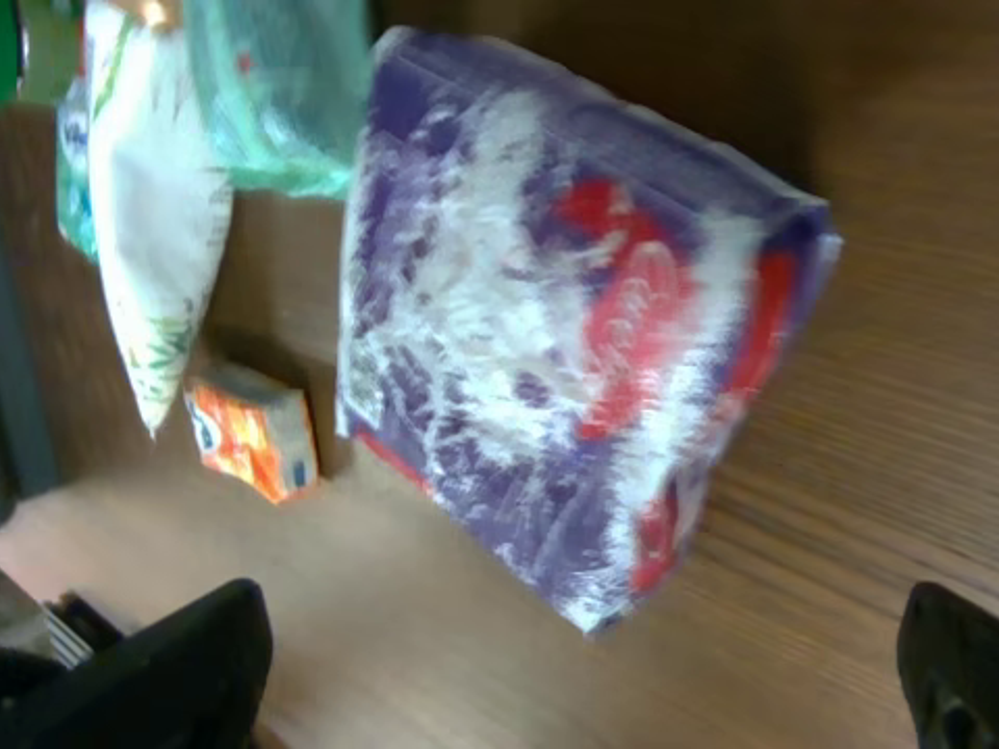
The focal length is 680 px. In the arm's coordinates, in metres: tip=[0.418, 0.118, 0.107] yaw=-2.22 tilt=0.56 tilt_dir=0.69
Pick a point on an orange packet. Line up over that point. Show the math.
Orange packet: pixel (246, 412)
Spot straight below the gripper: (796, 389)
Offset right in the picture ≈ -0.229 m
Offset up in the picture ≈ -0.046 m
Picture right, in the arm's axes = (cos(yaw), sin(yaw)) = (cos(-2.22), sin(-2.22)) = (-0.605, -0.797)
Picture up, in the arm's axes = (-sin(yaw), cos(yaw)) = (0.797, -0.605)
Move = offset right * picture right + offset up * picture up = -0.229 * (-0.605, -0.797) + (-0.046) * (0.797, -0.605) = (0.102, 0.210) m
Target = tip + move = (0.418, 0.118) + (0.102, 0.210) = (0.520, 0.328) m
Distance to move = sqrt(0.102^2 + 0.210^2) = 0.233 m
Already lined up (within 0.02 m)? 0.233 >= 0.02, so no
